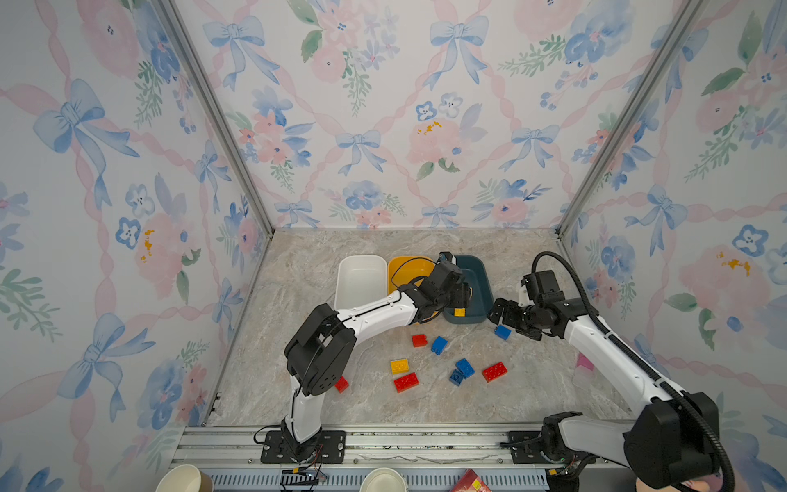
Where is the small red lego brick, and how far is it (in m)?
(419, 341), 0.937 m
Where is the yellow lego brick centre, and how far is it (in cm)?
(399, 366), 88.2 cm
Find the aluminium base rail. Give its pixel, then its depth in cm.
(428, 458), 74.2 cm
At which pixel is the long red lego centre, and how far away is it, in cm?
(402, 384), 83.8 cm
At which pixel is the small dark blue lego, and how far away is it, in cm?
(457, 377), 85.2 cm
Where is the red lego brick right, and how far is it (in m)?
(499, 370), 0.862 m
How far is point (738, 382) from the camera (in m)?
0.613
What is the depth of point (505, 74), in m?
0.834
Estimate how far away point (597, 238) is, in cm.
105.5
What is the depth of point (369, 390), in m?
0.845
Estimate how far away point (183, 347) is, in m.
0.768
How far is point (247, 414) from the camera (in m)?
0.808
